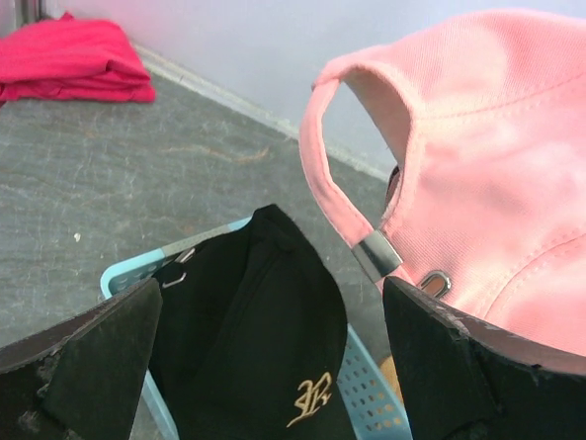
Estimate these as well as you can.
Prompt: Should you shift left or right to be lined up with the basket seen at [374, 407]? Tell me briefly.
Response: For the basket, it's right.

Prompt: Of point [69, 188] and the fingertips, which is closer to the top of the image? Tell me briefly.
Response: Point [69, 188] is nearer the top of the image than the fingertips.

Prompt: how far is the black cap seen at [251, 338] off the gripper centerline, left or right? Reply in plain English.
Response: 14 millimetres left to line up with the black cap seen at [251, 338].

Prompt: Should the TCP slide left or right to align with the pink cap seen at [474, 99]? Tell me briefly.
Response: Right, no doubt.

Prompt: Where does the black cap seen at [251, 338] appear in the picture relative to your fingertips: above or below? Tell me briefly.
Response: The black cap seen at [251, 338] appears below the fingertips in the picture.

